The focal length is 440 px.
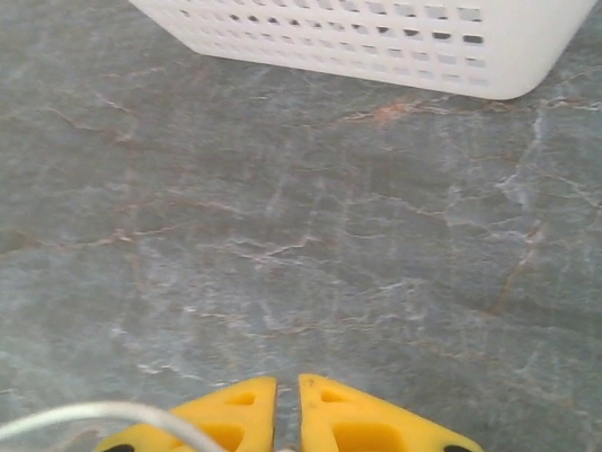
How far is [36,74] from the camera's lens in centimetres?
32.9

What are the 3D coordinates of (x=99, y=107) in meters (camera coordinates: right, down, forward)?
(-0.132, -0.077, 0.284)

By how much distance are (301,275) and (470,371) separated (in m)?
0.073

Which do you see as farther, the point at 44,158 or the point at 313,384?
the point at 44,158

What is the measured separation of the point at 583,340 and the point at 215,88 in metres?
0.214

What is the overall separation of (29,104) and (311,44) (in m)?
0.235

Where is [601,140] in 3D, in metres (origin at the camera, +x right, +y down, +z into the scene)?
(0.114, -0.032, 0.170)

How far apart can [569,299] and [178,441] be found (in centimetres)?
13.8

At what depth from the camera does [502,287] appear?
0.158 meters

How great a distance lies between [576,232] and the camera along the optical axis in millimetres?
158

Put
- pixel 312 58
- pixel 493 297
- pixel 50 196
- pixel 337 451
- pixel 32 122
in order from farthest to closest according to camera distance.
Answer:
1. pixel 32 122
2. pixel 50 196
3. pixel 312 58
4. pixel 493 297
5. pixel 337 451

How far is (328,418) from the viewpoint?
0.233 ft

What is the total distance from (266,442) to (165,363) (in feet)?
0.448

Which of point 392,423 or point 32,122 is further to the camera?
point 32,122

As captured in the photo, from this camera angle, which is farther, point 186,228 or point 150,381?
point 186,228

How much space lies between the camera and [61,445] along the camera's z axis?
186 mm

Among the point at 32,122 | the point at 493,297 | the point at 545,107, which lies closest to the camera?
the point at 493,297

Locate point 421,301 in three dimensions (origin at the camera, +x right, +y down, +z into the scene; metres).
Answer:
(0.045, 0.028, 0.165)

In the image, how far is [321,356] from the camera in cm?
16.7

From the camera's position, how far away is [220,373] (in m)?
0.177

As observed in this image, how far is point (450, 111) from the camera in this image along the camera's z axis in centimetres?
19.7

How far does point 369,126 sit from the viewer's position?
207 millimetres

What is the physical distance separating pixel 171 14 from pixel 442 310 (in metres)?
0.190
